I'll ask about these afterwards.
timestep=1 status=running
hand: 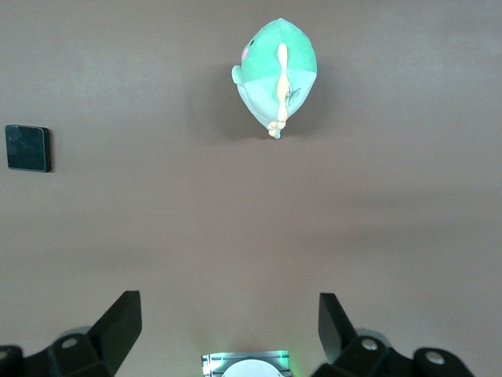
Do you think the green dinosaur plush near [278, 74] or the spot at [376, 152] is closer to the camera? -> green dinosaur plush near [278, 74]
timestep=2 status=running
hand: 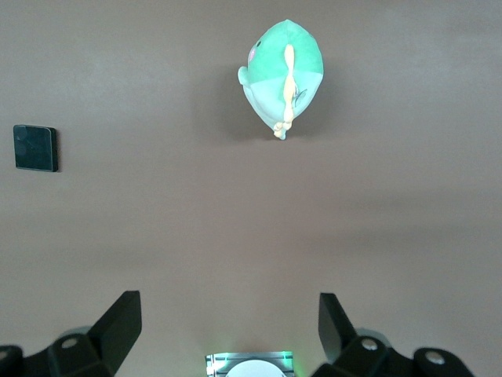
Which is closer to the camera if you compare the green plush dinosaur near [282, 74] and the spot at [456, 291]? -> green plush dinosaur near [282, 74]
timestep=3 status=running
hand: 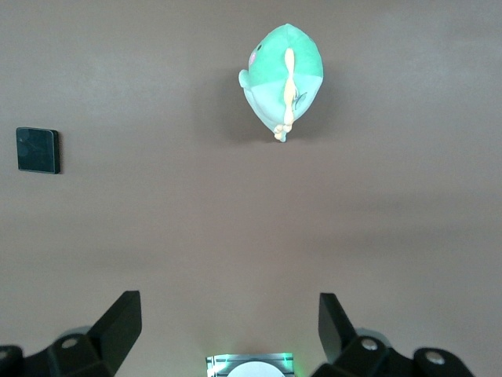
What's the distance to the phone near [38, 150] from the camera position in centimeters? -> 57.8
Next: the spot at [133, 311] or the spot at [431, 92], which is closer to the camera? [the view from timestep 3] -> spot at [133, 311]
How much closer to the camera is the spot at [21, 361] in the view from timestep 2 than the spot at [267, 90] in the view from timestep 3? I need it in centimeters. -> 29.8
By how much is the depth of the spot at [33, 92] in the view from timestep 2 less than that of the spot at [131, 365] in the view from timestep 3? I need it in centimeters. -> 12.1
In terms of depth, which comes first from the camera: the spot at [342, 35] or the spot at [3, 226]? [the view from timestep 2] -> spot at [342, 35]
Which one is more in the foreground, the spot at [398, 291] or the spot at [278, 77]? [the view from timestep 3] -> spot at [278, 77]
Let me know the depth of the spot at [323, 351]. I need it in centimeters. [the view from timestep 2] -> 67.1
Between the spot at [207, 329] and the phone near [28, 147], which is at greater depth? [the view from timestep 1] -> spot at [207, 329]
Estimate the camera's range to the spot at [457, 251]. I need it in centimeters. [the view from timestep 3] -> 61.9
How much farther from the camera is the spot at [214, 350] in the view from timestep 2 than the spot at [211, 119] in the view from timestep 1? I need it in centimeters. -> 10.5
